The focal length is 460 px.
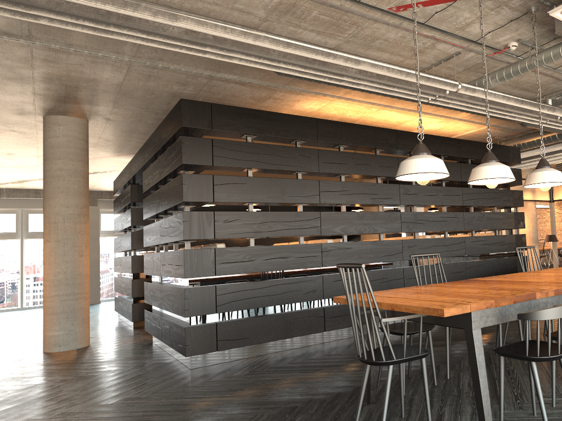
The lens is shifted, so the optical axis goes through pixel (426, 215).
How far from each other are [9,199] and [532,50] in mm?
13770

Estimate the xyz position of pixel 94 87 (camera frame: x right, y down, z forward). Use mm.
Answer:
(-3756, -1448, 5173)

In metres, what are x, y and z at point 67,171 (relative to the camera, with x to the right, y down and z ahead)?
(-4.77, -0.58, 6.07)

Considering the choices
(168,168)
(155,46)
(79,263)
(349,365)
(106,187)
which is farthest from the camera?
(106,187)

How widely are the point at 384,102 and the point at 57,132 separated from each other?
4339mm

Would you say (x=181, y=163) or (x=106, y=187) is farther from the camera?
(x=106, y=187)

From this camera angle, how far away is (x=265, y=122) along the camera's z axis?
17.1 feet

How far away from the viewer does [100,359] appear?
17.3 feet

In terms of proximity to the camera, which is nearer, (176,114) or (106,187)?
(176,114)

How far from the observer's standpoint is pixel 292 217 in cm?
532

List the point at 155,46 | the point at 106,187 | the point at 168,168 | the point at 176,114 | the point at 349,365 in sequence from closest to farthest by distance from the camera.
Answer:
the point at 155,46 → the point at 349,365 → the point at 176,114 → the point at 168,168 → the point at 106,187

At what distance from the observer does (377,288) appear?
5.98m

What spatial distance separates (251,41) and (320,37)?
969 mm

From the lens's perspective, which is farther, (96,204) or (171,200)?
(96,204)

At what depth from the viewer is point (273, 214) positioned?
5175 mm

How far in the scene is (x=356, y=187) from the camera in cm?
591

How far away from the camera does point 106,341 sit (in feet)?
21.2

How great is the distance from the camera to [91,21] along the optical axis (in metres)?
3.07

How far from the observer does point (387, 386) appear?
102 inches

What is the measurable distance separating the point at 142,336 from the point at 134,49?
4315mm

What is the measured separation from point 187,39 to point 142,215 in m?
5.26

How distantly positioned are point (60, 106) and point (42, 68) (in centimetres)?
136

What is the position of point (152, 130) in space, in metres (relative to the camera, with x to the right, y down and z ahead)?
(-4.20, -1.31, 7.01)
